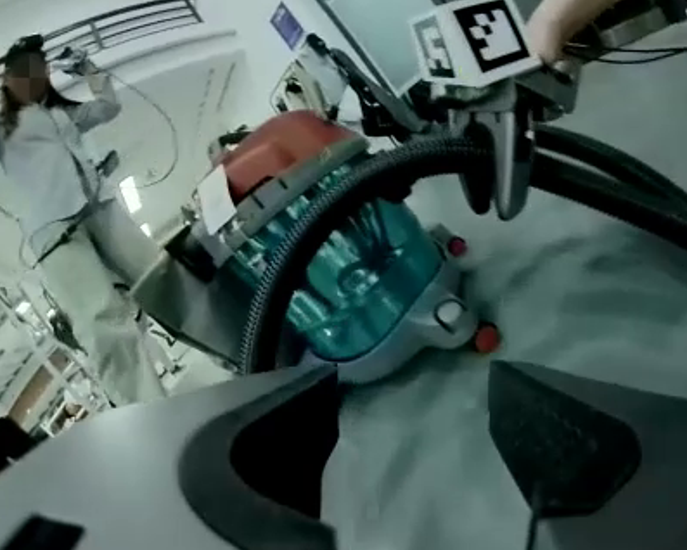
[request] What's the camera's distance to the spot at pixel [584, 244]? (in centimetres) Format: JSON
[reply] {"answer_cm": 29.2}
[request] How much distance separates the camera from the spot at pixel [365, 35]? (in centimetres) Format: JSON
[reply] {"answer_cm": 202.8}
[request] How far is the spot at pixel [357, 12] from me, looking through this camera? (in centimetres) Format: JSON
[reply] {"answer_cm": 189.4}
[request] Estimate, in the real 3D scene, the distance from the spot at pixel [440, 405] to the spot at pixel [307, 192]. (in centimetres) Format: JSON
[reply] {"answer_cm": 32.2}
